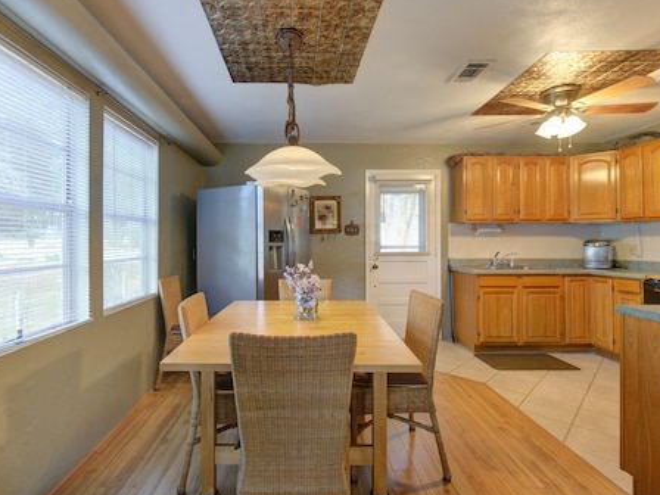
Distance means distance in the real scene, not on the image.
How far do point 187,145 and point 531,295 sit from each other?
3.96 meters

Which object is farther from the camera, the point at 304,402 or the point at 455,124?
the point at 455,124

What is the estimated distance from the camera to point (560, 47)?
2503mm

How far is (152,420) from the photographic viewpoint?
264 cm

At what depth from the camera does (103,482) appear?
1.95m

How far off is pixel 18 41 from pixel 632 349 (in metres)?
3.20

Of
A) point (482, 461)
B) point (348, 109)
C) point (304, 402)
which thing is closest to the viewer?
point (304, 402)

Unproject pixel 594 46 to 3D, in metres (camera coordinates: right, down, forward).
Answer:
(1.63, -1.25, 2.51)

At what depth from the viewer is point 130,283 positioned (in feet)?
9.43

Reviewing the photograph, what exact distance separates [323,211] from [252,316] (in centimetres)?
255

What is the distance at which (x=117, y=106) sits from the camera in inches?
101

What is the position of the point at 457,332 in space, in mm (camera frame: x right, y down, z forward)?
(1522, 1027, 4897)

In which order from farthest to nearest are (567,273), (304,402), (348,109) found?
(567,273), (348,109), (304,402)

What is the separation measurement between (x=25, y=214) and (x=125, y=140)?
4.22 ft

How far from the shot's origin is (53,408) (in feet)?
6.08

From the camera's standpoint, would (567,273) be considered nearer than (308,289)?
No

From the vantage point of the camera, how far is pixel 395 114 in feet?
12.3

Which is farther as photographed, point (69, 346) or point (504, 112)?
point (504, 112)

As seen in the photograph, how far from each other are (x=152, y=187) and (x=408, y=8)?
8.11 feet

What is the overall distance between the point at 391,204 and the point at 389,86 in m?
2.11

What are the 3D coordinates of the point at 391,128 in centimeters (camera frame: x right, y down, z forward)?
(64, -130, 425)

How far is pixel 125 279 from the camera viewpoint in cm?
280

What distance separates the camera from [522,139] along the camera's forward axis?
15.9 ft
